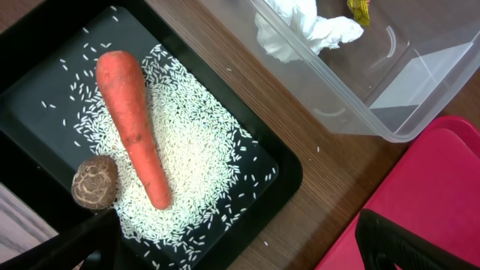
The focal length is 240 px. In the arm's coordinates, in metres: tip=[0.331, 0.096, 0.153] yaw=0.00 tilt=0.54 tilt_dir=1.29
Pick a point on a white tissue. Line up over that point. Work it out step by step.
White tissue: pixel (320, 32)
Spot straight below the gripper: (214, 177)
Gap right in the image: about 0.100 m
Gap up in the image: about 0.144 m
Image right, in the arm's axes = (cos(yaw), sin(yaw)) = (cos(0.00), sin(0.00)) = (1.000, 0.000)
Image up, in the arm's axes = (-sin(yaw), cos(yaw)) = (0.000, 1.000)
Move = gap right * image right + gap up * image up = 0.100 * (1.000, 0.000) + 0.144 * (0.000, 1.000) = (0.100, 0.144) m
Goal = tip + move = (0.331, 0.096) + (0.100, 0.144) = (0.431, 0.240) m
Length of the move = sqrt(0.100^2 + 0.144^2) = 0.175 m
Lined up already (within 0.02 m)? 0.175 >= 0.02, so no
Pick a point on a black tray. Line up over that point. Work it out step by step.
Black tray: pixel (35, 40)
Spot straight below the gripper: (214, 177)
Gap right in the image: about -0.164 m
Gap up in the image: about 0.125 m
Image right, in the arm's axes = (cos(yaw), sin(yaw)) = (cos(0.00), sin(0.00)) = (1.000, 0.000)
Image up, in the arm's axes = (-sin(yaw), cos(yaw)) = (0.000, 1.000)
Move = gap right * image right + gap up * image up = -0.164 * (1.000, 0.000) + 0.125 * (0.000, 1.000) = (-0.164, 0.125) m
Goal = tip + move = (0.331, 0.096) + (-0.164, 0.125) = (0.167, 0.221) m
Length of the move = sqrt((-0.164)^2 + 0.125^2) = 0.206 m
Lined up already (within 0.02 m)? 0.206 >= 0.02, so no
